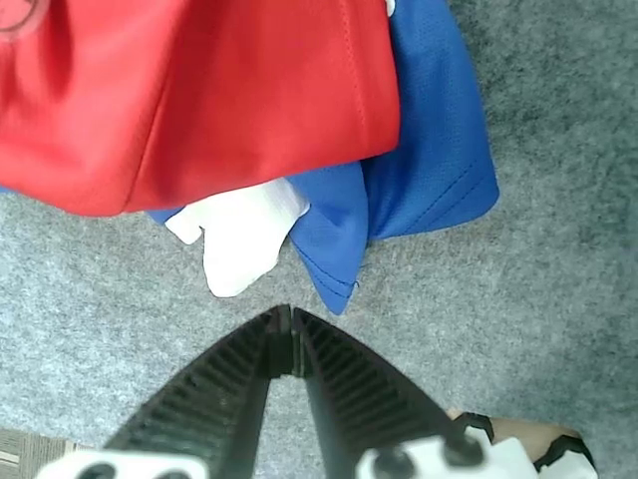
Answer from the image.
Q: Looking at this photo, what's the depth of the surface at column 224, row 81 (cm)?
A: 12.9 cm
Q: What distance separates the surface at column 573, row 66 from the camera (cm)?
A: 19.7 cm
Q: From where the camera sits, does the surface at column 368, row 277 lie nearer than the surface at column 293, row 95?
A: no
Q: Of the surface at column 270, row 444 and the surface at column 621, row 262, which one is farther from the camera?
A: the surface at column 270, row 444
Q: What is the distance between the camera and the surface at column 391, row 230 (cm)?
A: 19.2 cm
Q: The surface at column 270, row 444 from the surface at column 391, row 230, distance (cm)?
A: 15.4 cm
